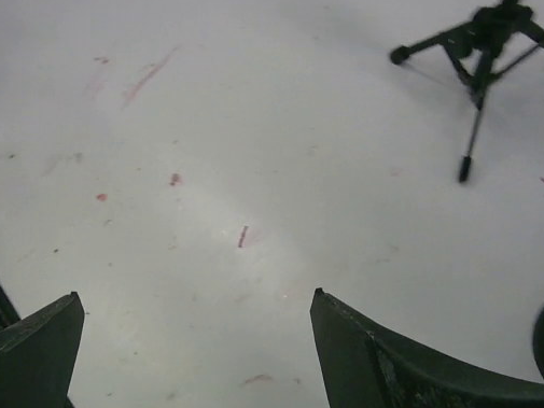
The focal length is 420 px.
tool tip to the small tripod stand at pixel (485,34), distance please approx. 33.6 centimeters
